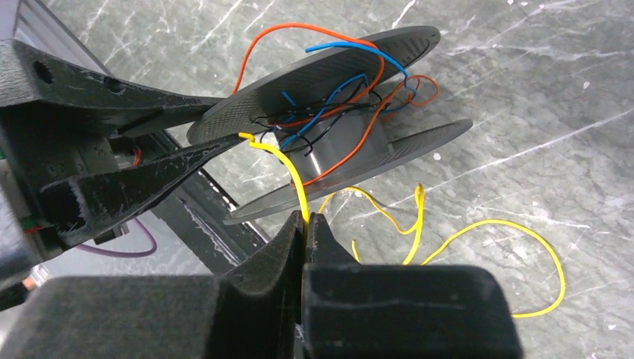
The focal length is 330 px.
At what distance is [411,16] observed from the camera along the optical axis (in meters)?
0.305

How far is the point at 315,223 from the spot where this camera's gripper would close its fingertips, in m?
0.029

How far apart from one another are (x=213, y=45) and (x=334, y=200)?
0.243 meters

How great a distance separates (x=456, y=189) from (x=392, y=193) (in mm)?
65

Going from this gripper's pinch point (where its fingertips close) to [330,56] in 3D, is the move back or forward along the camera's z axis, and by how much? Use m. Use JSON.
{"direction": "forward", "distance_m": 0.022}

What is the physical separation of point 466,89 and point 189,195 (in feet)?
1.270

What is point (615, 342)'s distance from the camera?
0.300m

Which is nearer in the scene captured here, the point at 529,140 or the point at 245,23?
the point at 529,140

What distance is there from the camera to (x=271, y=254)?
0.299 feet

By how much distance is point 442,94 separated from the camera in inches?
12.22

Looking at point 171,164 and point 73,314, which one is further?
point 171,164

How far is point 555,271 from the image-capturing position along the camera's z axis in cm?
30.6

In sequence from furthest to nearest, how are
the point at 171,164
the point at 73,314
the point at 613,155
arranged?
the point at 613,155
the point at 171,164
the point at 73,314

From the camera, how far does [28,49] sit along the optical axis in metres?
0.109

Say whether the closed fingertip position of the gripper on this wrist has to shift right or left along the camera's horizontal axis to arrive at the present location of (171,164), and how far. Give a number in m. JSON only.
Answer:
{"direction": "left", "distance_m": 0.069}

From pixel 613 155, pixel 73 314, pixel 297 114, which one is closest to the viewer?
pixel 73 314

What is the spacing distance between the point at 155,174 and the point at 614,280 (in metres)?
0.379

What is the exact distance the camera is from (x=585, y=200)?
0.932 ft

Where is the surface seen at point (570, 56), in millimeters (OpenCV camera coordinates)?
(205, -100, 265)

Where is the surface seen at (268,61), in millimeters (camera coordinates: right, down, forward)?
(-63, -135, 375)

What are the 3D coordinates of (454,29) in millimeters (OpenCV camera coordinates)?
(120, -135, 294)

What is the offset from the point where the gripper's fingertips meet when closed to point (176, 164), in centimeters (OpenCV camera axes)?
(-6.8, -2.5, 1.3)

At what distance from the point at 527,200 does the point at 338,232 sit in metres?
0.200

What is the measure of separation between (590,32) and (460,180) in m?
0.156

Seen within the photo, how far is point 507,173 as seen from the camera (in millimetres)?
304

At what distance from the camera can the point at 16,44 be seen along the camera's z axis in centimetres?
10.5

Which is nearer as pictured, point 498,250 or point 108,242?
point 498,250
